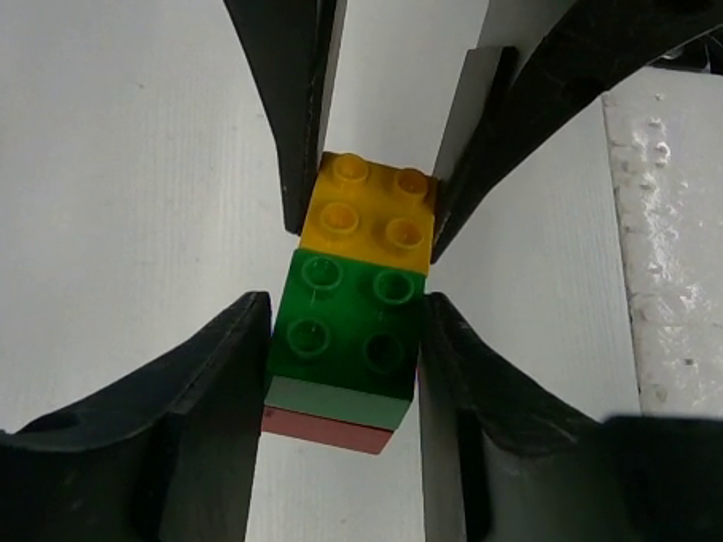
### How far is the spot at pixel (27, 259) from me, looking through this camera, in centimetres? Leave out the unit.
30.8

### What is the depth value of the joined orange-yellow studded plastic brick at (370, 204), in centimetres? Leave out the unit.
15.3

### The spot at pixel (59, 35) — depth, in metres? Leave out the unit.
0.337

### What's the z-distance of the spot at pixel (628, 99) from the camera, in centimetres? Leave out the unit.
40.8

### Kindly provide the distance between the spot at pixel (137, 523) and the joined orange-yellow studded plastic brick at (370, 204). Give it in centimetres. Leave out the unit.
10.1

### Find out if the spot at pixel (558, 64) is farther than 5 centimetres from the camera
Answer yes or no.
Yes

